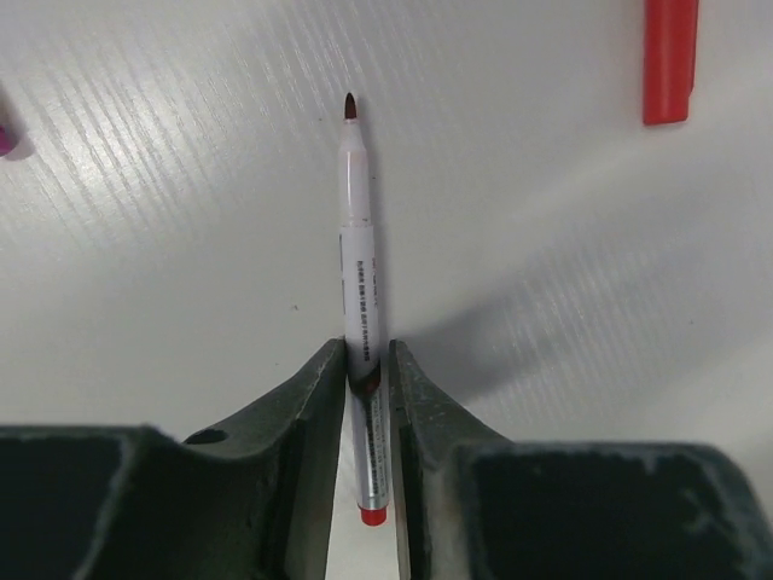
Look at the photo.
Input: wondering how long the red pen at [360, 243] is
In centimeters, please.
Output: 13.9
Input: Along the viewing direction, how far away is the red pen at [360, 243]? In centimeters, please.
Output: 13.9
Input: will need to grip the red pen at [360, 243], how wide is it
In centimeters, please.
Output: 1.0
